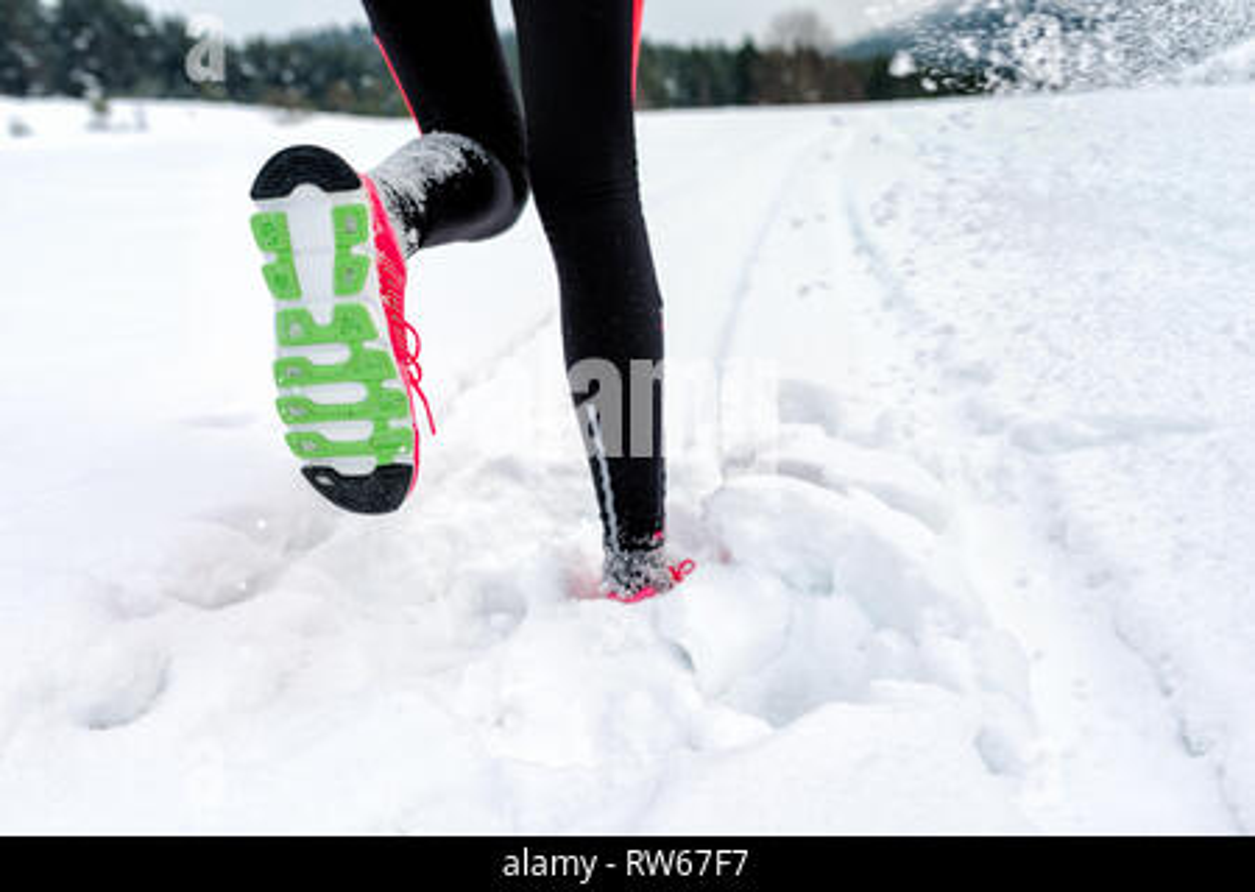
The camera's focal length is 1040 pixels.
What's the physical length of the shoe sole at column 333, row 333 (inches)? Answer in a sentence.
The longest measurement of the shoe sole at column 333, row 333 is around 10.2 inches.

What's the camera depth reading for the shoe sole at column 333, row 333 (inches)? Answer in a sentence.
The depth of the shoe sole at column 333, row 333 is 28.6 inches.

